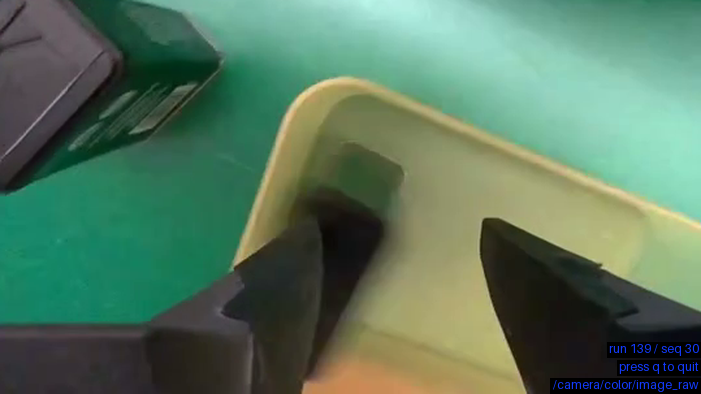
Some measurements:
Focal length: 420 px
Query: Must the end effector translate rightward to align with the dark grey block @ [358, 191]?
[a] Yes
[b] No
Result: b
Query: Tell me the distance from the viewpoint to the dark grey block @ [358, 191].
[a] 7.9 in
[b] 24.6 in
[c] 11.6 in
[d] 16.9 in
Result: a
